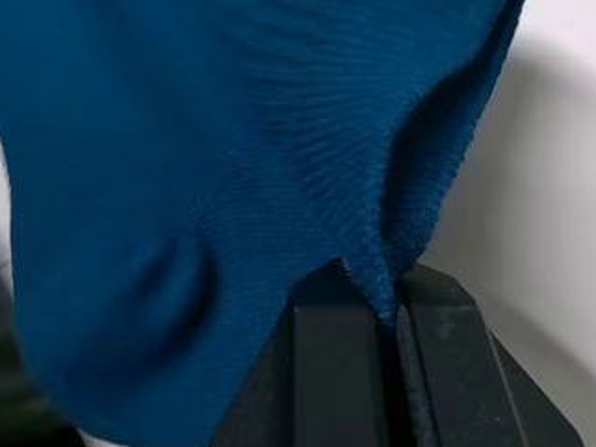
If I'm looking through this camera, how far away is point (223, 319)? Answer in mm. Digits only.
120
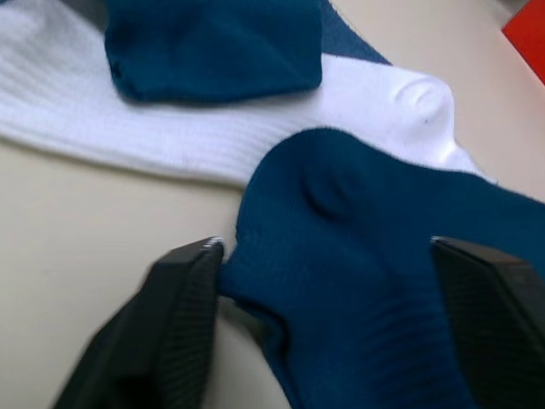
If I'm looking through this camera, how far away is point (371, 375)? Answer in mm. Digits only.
105
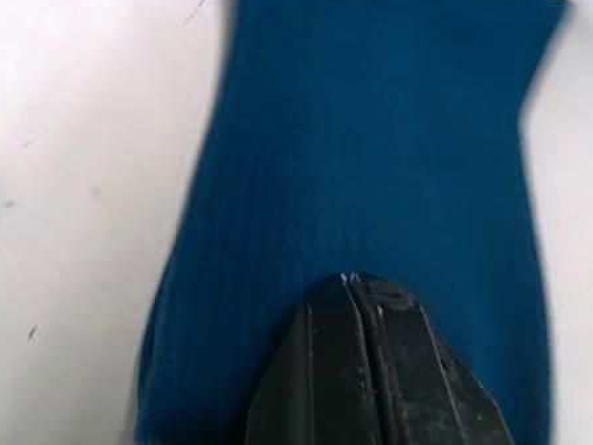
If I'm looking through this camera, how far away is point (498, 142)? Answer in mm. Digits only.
131
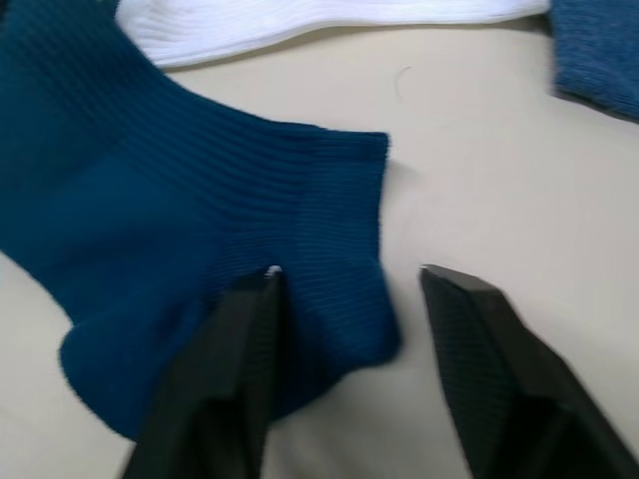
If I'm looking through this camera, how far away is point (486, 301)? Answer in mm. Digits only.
73
